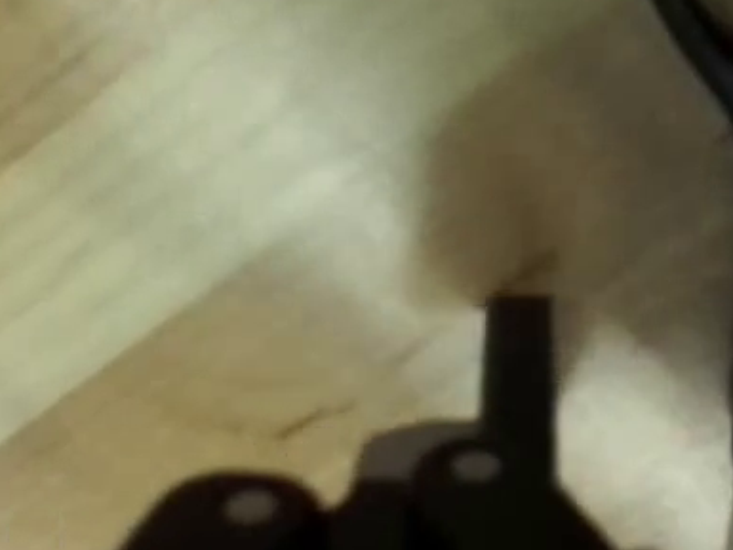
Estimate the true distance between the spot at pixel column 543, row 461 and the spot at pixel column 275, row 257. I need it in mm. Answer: Approximately 61 millimeters.
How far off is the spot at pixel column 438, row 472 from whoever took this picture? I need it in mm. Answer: Approximately 121 millimeters.
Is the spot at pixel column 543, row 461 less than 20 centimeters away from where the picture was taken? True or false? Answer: True.
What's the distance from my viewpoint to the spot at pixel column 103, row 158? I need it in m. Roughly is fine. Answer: Approximately 0.18 meters.
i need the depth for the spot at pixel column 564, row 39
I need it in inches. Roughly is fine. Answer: Approximately 6 inches.
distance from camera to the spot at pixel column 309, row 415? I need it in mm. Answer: Approximately 186 millimeters.
